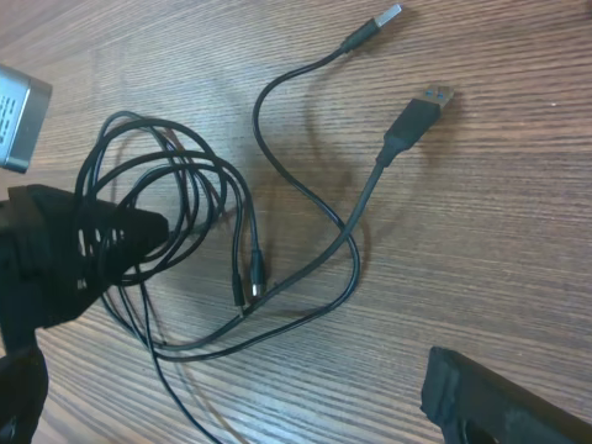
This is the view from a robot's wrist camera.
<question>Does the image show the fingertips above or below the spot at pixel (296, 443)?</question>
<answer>above</answer>
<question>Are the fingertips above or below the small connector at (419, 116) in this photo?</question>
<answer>below</answer>
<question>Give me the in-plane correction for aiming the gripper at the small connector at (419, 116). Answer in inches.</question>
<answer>3.2 right, then 1.5 up</answer>
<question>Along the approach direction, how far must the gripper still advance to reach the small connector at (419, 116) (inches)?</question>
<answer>4.6</answer>
